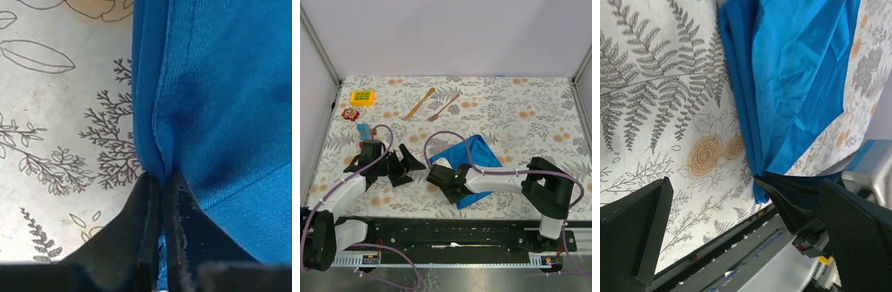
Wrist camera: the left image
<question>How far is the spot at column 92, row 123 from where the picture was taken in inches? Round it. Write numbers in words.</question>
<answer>six inches</answer>
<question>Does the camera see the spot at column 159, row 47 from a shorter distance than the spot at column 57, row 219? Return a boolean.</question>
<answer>true</answer>
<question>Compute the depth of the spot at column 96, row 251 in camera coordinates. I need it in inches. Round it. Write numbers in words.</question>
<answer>three inches</answer>
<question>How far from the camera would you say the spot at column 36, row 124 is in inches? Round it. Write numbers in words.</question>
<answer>six inches</answer>
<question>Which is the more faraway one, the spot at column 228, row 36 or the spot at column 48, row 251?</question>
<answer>the spot at column 48, row 251</answer>
